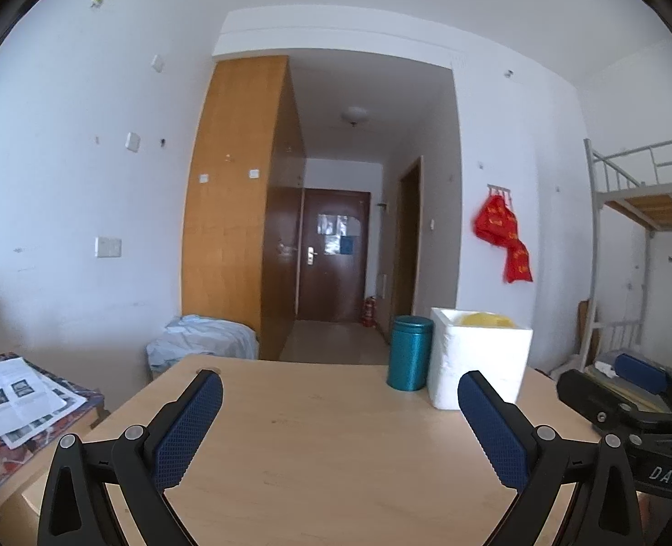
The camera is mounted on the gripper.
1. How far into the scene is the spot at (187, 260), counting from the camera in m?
~1.68 m.
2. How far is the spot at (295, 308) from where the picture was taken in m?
~4.14 m.
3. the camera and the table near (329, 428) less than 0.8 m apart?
Yes.
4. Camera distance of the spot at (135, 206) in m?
~1.12 m.
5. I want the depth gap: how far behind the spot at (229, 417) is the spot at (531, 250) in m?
~1.31 m.
